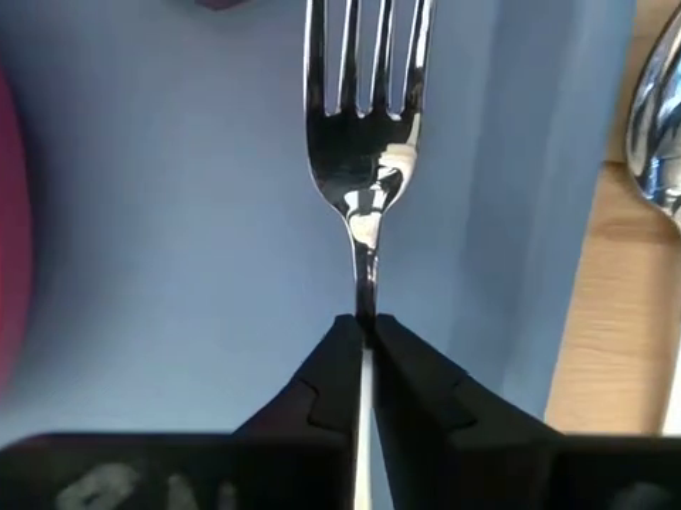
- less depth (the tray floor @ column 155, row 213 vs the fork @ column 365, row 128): the fork
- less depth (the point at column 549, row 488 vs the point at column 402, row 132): the point at column 549, row 488
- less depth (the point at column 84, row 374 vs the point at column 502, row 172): the point at column 502, row 172
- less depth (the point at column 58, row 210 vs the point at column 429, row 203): the point at column 429, row 203
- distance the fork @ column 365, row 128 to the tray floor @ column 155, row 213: 8 centimetres
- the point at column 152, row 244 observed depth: 14 centimetres
